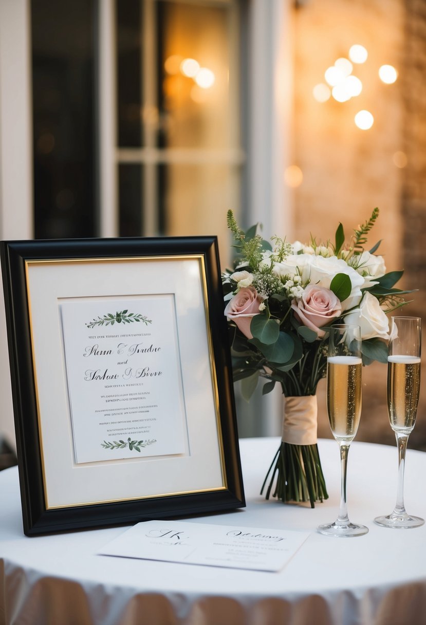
1. Would a 9 cm slot accommodate the bridal bouquet widthwise?
No.
2. What's the end-to-end length of the champagne flute at <402, 403>? Tell me briefly.
Around 21.9 cm long.
3. I'd like to know the distance between the stationery card on table at <208, 545> and the beige satin ribbon at <300, 420>. Tell me briefly.
Looks like 20.7 cm.
4. What is the longest measurement of the stationery card on table at <208, 545>? Tell me briefly.
Maybe 18.4 cm.
5. From this photo, how wide is the fern sprig at <245, 243>? Tell me briefly.
3.0 cm, roughly.
